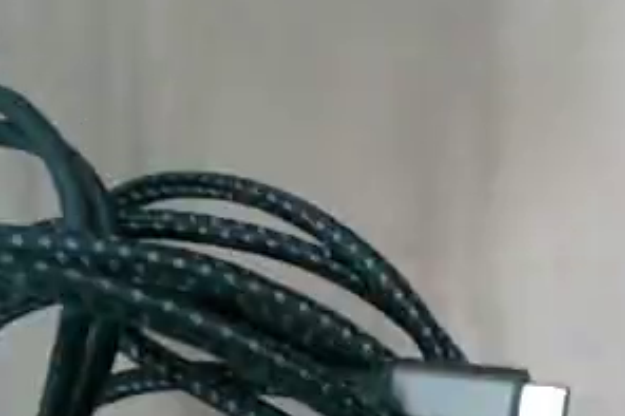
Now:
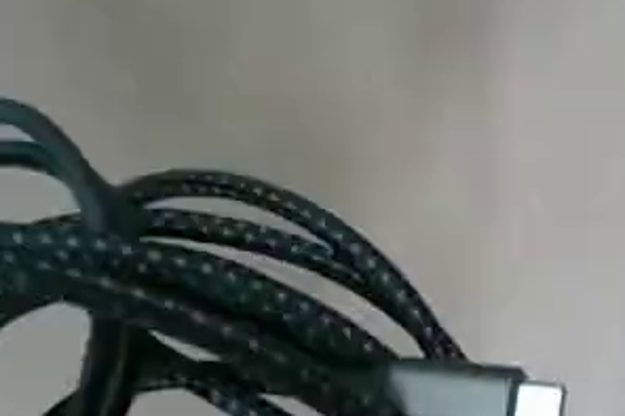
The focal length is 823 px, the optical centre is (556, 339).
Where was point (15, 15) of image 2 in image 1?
out of view
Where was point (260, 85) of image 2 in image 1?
hidden
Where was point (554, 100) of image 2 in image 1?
[554, 294]
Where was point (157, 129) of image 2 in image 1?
hidden
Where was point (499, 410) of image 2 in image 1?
moved
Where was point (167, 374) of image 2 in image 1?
on the gripper
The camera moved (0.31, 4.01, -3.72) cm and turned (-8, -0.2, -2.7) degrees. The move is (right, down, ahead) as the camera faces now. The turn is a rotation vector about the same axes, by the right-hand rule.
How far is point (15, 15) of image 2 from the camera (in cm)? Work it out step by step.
Match in image 1: out of view, so can't triangulate
Depth ≈ 32.7 cm
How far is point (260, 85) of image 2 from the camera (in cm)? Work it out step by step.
Match in image 1: hidden, so can't triangulate
Depth ≈ 34.0 cm
